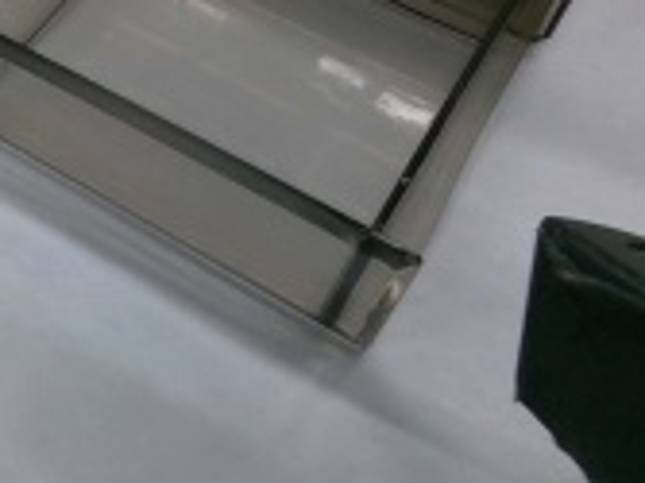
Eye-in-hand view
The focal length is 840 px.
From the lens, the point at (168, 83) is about 14.8 cm away.
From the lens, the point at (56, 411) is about 11.5 cm away.
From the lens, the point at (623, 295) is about 8.3 cm away.
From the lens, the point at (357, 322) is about 12.6 cm away.
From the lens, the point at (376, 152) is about 14.9 cm away.
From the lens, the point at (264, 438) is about 12.0 cm away.
